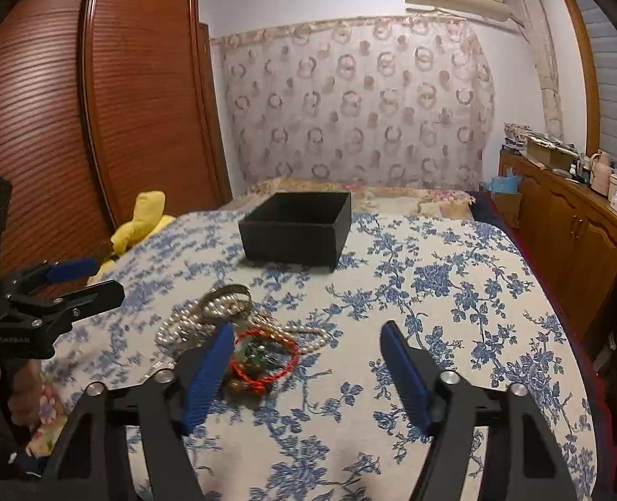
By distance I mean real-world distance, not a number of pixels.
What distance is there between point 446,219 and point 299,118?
76.75 inches

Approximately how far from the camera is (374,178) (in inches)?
83.28

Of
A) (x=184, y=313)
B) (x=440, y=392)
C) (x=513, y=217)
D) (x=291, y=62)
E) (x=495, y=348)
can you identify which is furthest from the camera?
(x=291, y=62)

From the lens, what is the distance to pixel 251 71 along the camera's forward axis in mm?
1856

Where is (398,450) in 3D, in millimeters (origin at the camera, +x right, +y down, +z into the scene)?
(59, 130, 124)

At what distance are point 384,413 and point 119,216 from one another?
1.048 metres

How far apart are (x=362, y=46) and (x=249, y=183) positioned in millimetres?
1673

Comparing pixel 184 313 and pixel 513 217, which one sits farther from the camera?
pixel 513 217

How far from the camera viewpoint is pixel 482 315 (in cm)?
21.5

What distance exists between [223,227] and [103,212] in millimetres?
692

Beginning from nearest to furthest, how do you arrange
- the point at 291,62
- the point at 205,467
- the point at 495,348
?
the point at 205,467 → the point at 495,348 → the point at 291,62

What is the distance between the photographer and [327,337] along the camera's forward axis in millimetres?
223

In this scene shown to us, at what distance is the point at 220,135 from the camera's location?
213.5 cm

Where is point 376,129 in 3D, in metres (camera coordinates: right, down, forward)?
(0.559, -0.998, 1.899)

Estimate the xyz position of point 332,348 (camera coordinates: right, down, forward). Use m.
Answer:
(0.021, 0.085, 0.212)

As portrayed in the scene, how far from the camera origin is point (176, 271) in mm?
350

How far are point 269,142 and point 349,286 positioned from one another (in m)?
2.187

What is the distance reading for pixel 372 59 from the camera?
63.12 inches

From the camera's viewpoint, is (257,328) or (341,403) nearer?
(341,403)

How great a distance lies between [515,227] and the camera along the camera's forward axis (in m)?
1.429

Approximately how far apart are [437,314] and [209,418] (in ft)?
0.745

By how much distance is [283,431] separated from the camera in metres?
0.147

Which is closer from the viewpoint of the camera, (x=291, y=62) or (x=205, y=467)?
(x=205, y=467)
